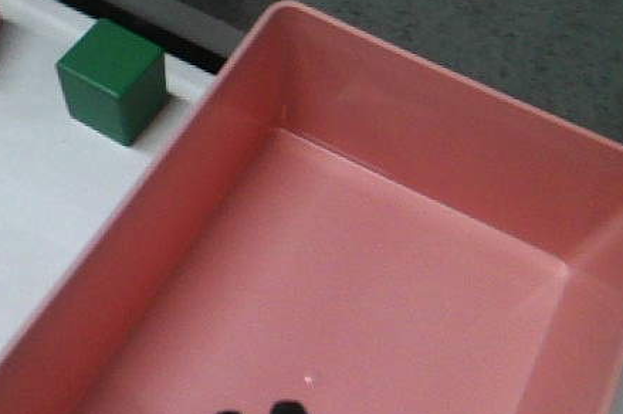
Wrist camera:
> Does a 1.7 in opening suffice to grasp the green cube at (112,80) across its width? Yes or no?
No.
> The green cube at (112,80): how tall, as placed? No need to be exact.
2 in.
